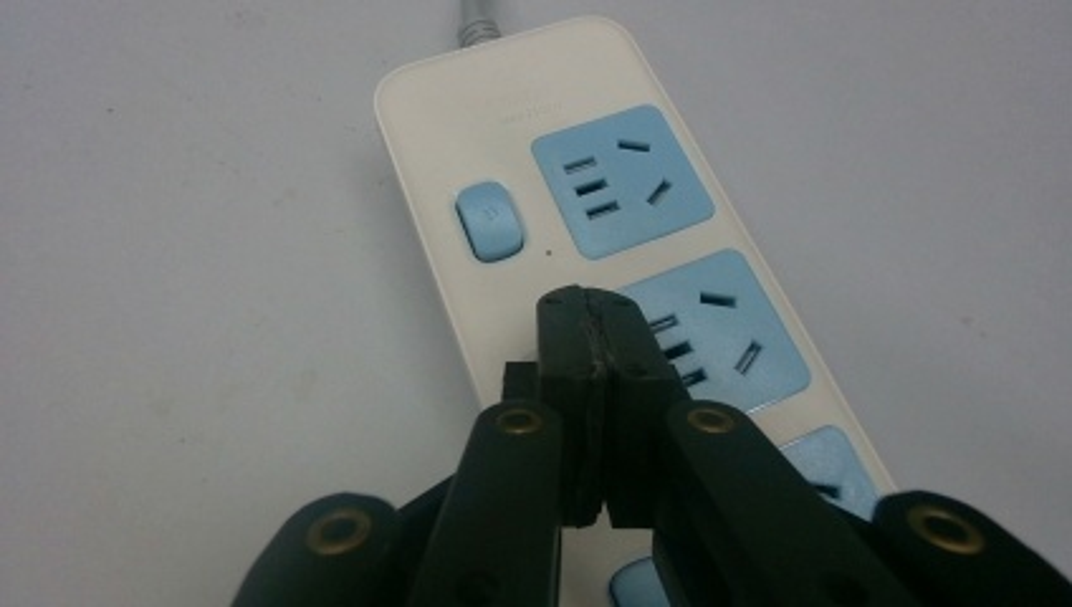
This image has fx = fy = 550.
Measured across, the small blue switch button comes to 1.2 centimetres.
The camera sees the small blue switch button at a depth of 12.2 centimetres.
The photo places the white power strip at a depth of 12.6 centimetres.
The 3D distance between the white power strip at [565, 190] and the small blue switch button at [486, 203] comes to 1.8 centimetres.
